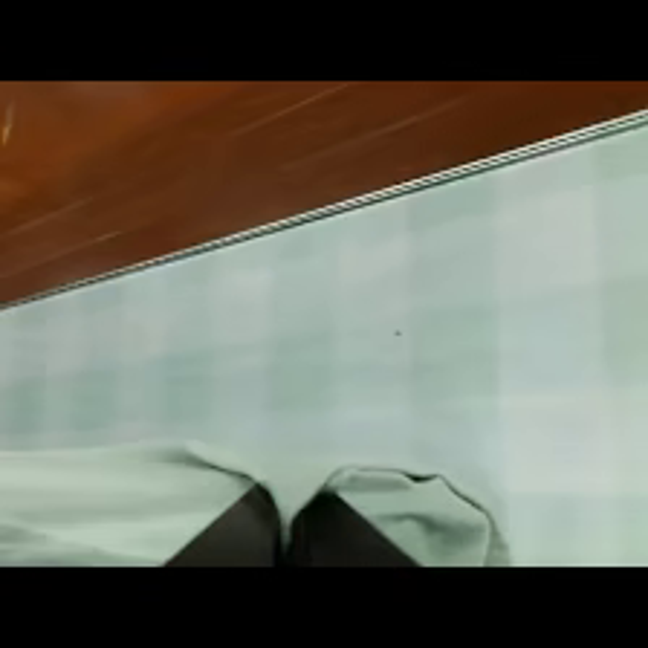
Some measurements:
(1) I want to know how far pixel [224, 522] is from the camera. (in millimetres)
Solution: The camera is 151 millimetres from pixel [224, 522].
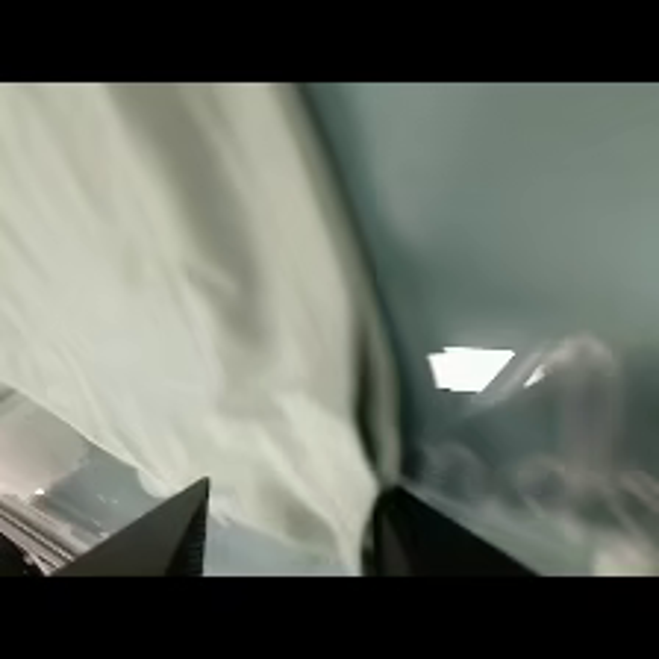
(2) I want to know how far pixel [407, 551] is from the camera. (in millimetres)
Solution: The camera is 155 millimetres from pixel [407, 551].
